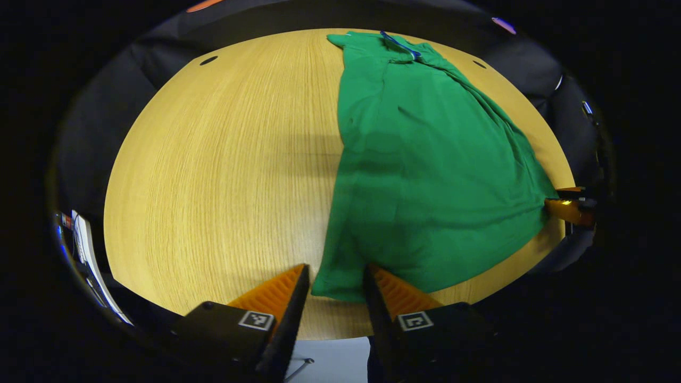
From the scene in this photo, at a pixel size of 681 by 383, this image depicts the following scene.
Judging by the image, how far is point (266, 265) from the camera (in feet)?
0.400

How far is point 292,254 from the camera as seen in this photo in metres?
0.126

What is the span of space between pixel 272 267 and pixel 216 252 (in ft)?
0.196

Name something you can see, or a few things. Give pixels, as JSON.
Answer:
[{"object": "blue-trimmed collar", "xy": [399, 45]}, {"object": "green short-sleeved fabric shirt", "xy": [425, 175]}]

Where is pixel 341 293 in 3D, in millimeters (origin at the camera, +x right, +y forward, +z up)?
(2, 119, -96)

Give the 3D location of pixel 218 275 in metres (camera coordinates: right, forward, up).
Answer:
(-0.115, 0.114, -0.089)

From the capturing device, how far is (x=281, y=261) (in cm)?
12.4

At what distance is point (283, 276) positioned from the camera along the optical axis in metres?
0.107

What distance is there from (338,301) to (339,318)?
0.022 meters

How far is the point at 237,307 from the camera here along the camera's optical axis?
6.4cm

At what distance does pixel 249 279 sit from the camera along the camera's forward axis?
0.384 ft

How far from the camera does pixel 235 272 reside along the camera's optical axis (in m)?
0.117

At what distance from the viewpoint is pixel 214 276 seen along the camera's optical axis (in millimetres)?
113
